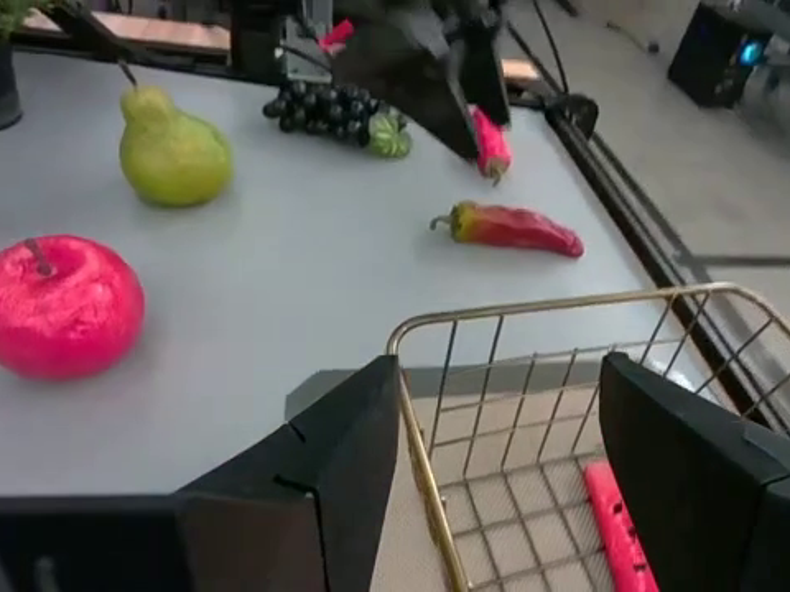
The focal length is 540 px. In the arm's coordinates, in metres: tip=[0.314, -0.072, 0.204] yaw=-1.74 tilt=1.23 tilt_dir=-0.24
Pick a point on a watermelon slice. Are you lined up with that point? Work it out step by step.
Watermelon slice: pixel (631, 569)
Where the gripper would land if it went straight down: below the image
Gap right in the image ~ 0.121 m
Gap up in the image ~ 0.052 m
Image right, in the arm's axes = (cos(yaw), sin(yaw)) = (cos(-1.74), sin(-1.74)) = (-0.168, -0.986)
Image up, in the arm's axes = (-sin(yaw), cos(yaw)) = (0.986, -0.168)
Move = gap right * image right + gap up * image up = 0.121 * (-0.168, -0.986) + 0.052 * (0.986, -0.168) = (0.031, -0.128) m
New position = tip + move = (0.314, -0.072) + (0.031, -0.128) = (0.345, -0.200) m
Distance to move = sqrt(0.031**2 + (-0.128)**2) = 0.132 m
Lined up (within 0.02 m)? 0.132 >= 0.02, so no
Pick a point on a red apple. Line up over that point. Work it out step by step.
Red apple: pixel (56, 296)
Where the gripper would land if it went straight down: below the image
Gap right in the image ~ -0.199 m
Gap up in the image ~ 0.137 m
Image right, in the arm's axes = (cos(yaw), sin(yaw)) = (cos(-1.74), sin(-1.74)) = (-0.168, -0.986)
Image up, in the arm's axes = (-sin(yaw), cos(yaw)) = (0.986, -0.168)
Move = gap right * image right + gap up * image up = -0.199 * (-0.168, -0.986) + 0.137 * (0.986, -0.168) = (0.169, 0.173) m
New position = tip + move = (0.314, -0.072) + (0.169, 0.173) = (0.483, 0.101) m
Distance to move = sqrt(0.169**2 + 0.173**2) = 0.242 m
Lined up before the move (within 0.02 m)? 0.242 >= 0.02, so no
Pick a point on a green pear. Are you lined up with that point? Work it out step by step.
Green pear: pixel (176, 158)
Where the gripper would land if it went straight down: below the image
Gap right in the image ~ -0.205 m
Gap up in the image ~ 0.304 m
Image right, in the arm's axes = (cos(yaw), sin(yaw)) = (cos(-1.74), sin(-1.74)) = (-0.168, -0.986)
Image up, in the arm's axes = (-sin(yaw), cos(yaw)) = (0.986, -0.168)
Move = gap right * image right + gap up * image up = -0.205 * (-0.168, -0.986) + 0.304 * (0.986, -0.168) = (0.334, 0.151) m
New position = tip + move = (0.314, -0.072) + (0.334, 0.151) = (0.648, 0.079) m
Distance to move = sqrt(0.334**2 + 0.151**2) = 0.367 m
Lined up (within 0.02 m)? 0.367 >= 0.02, so no
